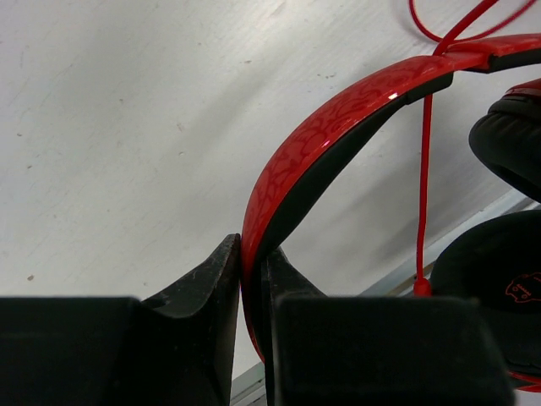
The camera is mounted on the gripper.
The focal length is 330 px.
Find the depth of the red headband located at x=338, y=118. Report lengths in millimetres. 104
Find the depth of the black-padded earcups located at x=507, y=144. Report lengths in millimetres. 118
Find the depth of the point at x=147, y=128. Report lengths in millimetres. 244
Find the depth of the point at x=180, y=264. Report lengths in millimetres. 286
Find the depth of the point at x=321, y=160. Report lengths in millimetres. 103
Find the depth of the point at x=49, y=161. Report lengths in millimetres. 256
